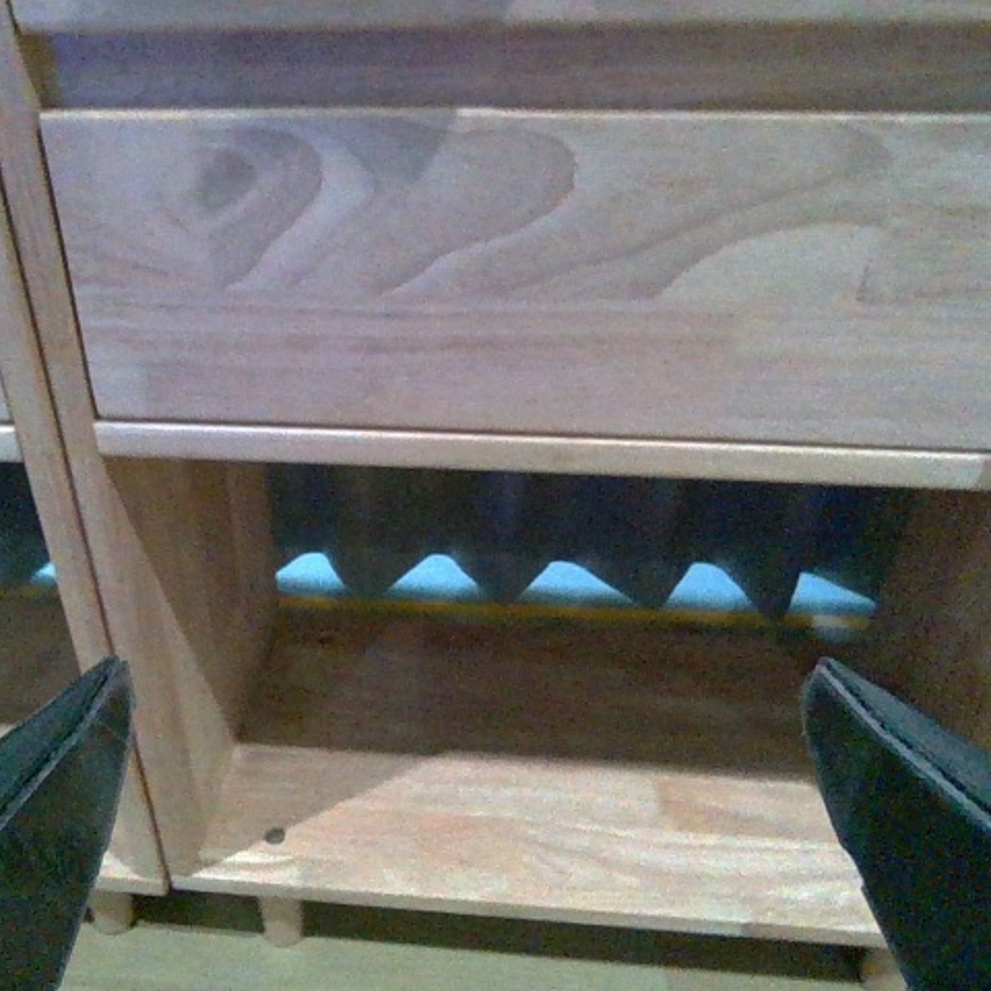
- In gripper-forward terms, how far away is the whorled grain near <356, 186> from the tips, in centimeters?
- 25.5cm
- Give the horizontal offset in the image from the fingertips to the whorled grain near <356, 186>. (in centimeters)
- left 2.3cm
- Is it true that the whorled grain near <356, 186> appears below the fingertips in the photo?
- no
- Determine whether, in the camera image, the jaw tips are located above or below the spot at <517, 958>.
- above
